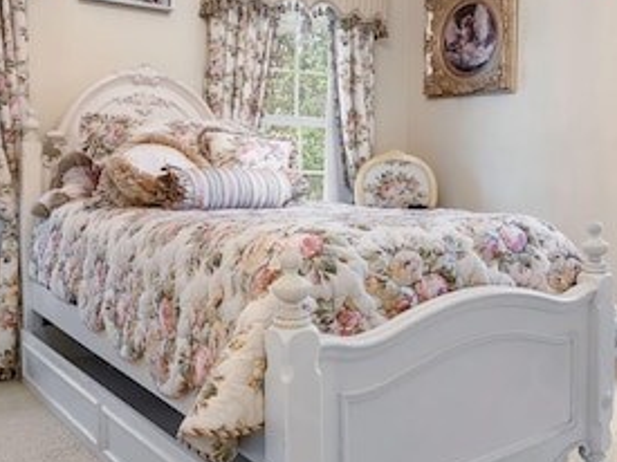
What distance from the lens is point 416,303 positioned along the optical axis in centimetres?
170

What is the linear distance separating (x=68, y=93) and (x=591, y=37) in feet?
9.02

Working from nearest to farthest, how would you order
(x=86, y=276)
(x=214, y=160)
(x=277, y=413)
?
1. (x=277, y=413)
2. (x=86, y=276)
3. (x=214, y=160)

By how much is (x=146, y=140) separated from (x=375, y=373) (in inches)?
69.4

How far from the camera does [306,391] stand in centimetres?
144

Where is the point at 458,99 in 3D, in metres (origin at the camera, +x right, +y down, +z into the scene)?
(0.97, -0.85, 4.25)

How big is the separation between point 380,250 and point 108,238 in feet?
3.67

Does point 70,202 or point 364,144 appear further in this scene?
point 364,144

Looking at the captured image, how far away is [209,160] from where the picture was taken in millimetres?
2977

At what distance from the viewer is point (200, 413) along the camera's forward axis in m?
1.46

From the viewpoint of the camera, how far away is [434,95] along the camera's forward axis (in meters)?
4.38

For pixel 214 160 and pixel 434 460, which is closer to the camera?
pixel 434 460

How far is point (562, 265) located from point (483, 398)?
1.75 ft

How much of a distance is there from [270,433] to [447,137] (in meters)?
3.22

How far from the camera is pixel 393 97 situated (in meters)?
4.59

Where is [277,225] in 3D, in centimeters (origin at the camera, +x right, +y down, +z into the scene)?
(-8, -2, 186)

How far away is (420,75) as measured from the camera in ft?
14.8

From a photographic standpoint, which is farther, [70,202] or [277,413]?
[70,202]

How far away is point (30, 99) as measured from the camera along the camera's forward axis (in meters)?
3.36

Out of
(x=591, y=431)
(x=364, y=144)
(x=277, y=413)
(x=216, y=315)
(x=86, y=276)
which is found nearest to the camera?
(x=277, y=413)

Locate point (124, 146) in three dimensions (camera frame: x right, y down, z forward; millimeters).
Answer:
(-767, -363, 2890)

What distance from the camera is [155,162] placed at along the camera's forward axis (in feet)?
8.95

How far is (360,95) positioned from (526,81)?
3.38ft
